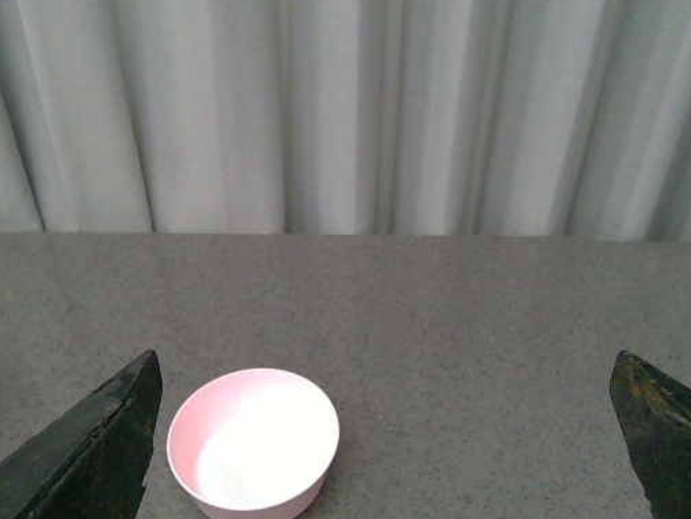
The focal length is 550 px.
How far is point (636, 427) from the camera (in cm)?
9.1
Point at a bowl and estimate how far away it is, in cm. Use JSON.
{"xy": [254, 446], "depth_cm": 43.8}
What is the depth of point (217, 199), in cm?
71.0
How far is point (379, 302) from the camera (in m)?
0.599
